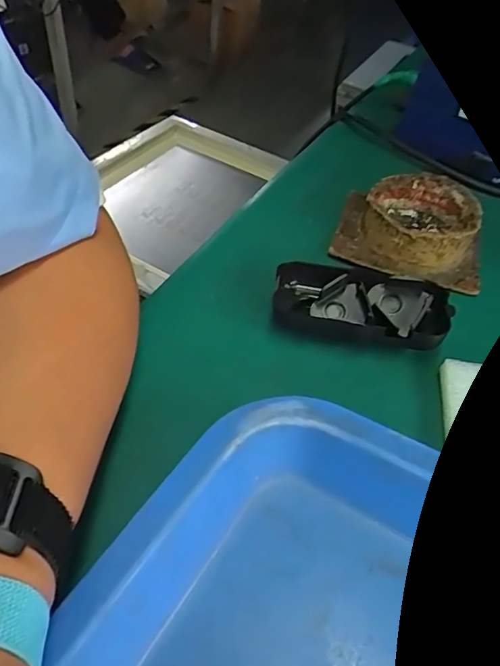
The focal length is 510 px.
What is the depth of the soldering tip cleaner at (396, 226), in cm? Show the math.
Endpoints: (330, 244), (480, 285)
Physical size ≈ 12.0 cm
Size in the image = √((480 - 330)² + (285 - 244)²) = 156 px
Depth = focal length × physical size / size in the image = 510 × 12.0 / 156 = 39.2 cm
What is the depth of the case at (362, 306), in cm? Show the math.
Endpoints: (273, 296), (454, 314)
Physical size ≈ 11.8 cm
Size in the image = √((454 - 273)² + (314 - 296)²) = 182 px
Depth = focal length × physical size / size in the image = 510 × 11.8 / 182 = 33.1 cm
